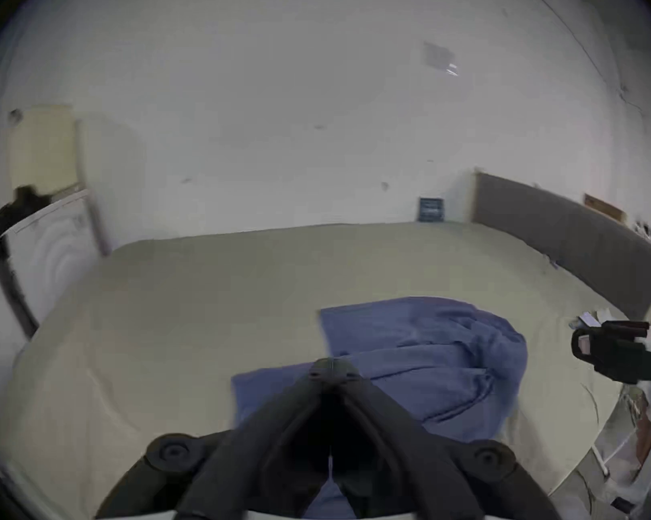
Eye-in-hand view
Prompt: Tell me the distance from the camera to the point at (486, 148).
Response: 1.091m

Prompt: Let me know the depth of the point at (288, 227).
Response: 1.074m

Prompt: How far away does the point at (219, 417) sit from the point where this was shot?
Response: 0.257m

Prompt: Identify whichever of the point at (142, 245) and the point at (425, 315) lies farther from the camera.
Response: the point at (142, 245)

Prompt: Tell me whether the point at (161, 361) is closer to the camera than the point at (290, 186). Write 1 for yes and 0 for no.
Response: 1

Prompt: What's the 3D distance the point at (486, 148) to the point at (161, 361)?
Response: 1.768m

